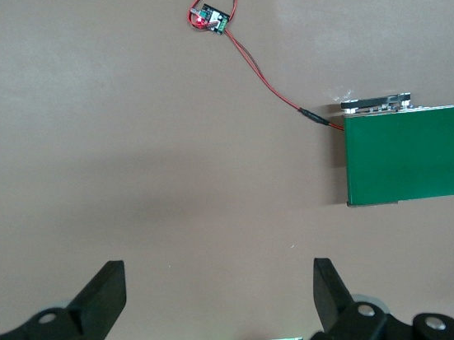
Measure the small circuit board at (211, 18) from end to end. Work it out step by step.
Real span ≈ 5.0 cm
Opposite edges: (198, 12), (225, 25)
Apparent span = √((225 − 198)² + (25 − 12)²) = 30 px
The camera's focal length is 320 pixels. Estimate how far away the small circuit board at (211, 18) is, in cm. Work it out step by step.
Depth = focal length × real span ÷ apparent span = 320 × 5.0 ÷ 30 = 53.3 cm
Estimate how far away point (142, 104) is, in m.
0.58
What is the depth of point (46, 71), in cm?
57.3
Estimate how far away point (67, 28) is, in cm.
55.8
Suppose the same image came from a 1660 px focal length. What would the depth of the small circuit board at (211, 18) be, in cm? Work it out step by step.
Depth = focal length × real span ÷ apparent span = 1660 × 5.0 ÷ 30 = 276.7 cm
